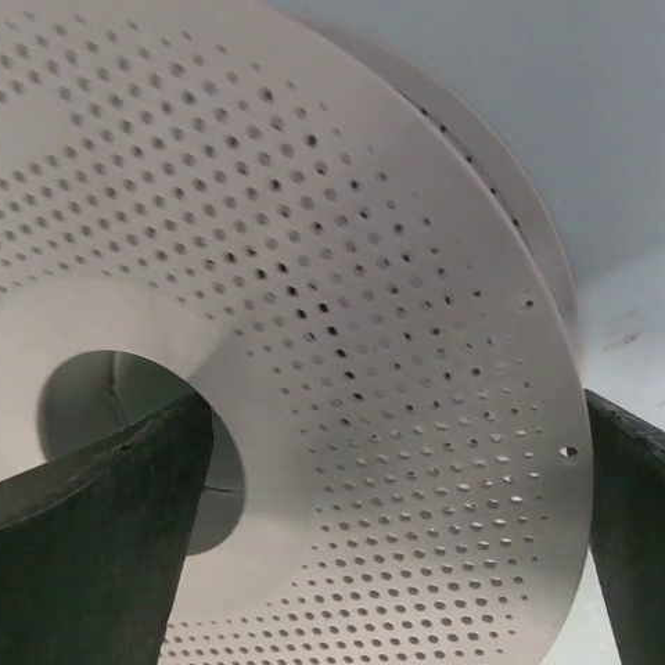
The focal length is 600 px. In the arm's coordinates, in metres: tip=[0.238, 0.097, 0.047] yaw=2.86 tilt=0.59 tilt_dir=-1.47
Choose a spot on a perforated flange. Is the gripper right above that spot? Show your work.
Perforated flange: pixel (114, 176)
Spot straight below the gripper: (387, 409)
Offset right in the picture ~ -0.043 m
Offset up in the picture ~ 0.058 m
Picture right, in the arm's axes = (cos(yaw), sin(yaw)) = (cos(2.86), sin(2.86)) = (-0.961, 0.278)
Picture up, in the arm's axes = (-sin(yaw), cos(yaw)) = (-0.278, -0.961)
Move = offset right * picture right + offset up * picture up = -0.043 * (-0.961, 0.278) + 0.058 * (-0.278, -0.961) = (0.025, -0.068) m
Target = tip + move = (0.238, 0.097) + (0.025, -0.068) = (0.263, 0.029) m
Length of the move = sqrt(0.025**2 + (-0.068)**2) = 0.072 m
Lined up (within 0.02 m)? 0.072 >= 0.02, so no
